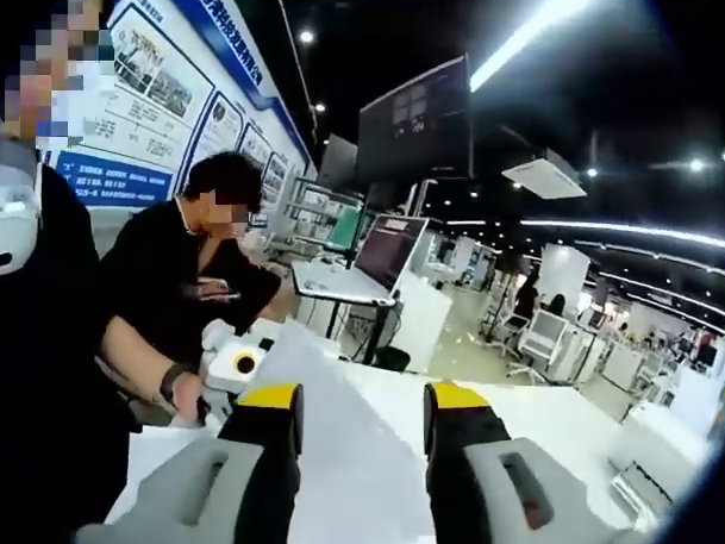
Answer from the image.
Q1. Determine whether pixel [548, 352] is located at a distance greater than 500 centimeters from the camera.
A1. no

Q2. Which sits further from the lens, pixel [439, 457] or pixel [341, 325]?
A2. pixel [341, 325]

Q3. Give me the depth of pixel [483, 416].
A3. 7 centimeters

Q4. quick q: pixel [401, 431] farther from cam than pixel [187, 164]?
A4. no

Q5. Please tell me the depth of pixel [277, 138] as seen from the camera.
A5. 320 centimeters

